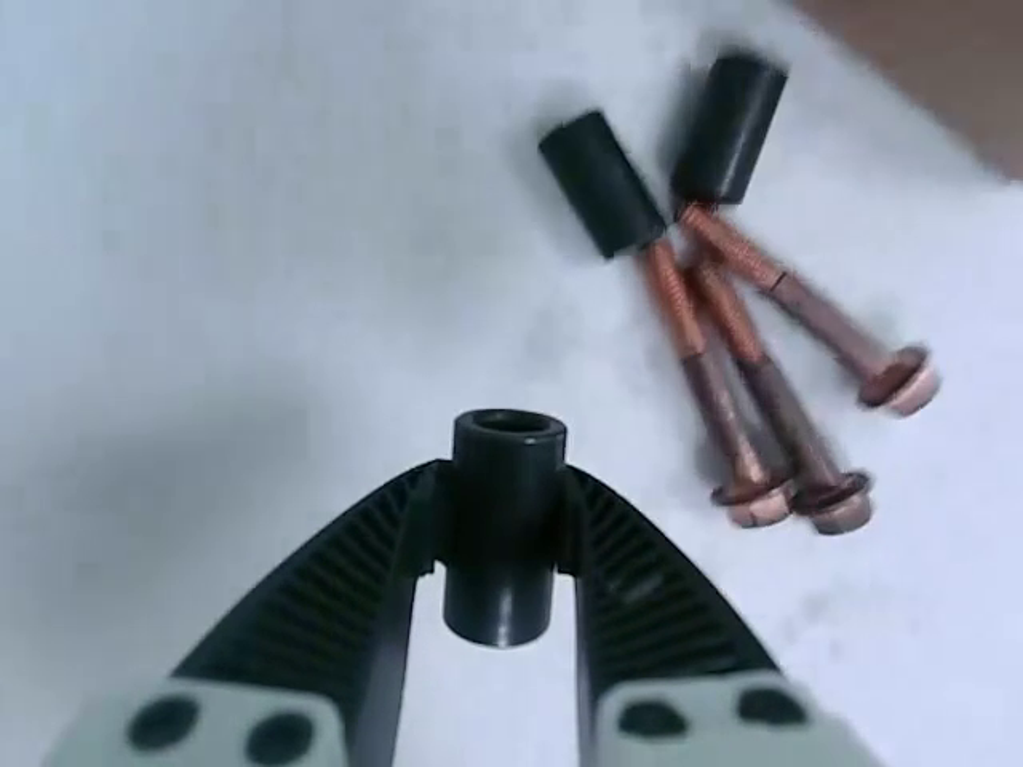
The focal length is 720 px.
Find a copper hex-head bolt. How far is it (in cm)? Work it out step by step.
Location: (900, 379)
Edges: (710, 255), (929, 399)
Size in pixels = √((929 - 710)² + (399 - 255)²) = 262 px
Physical size ≈ 6.1 cm
Depth = focal length · physical size / size in pixels = 720 · 6.1 / 262 = 16.8 cm
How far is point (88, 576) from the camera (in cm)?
18.2
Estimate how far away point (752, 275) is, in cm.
17.3
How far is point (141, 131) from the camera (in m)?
0.177
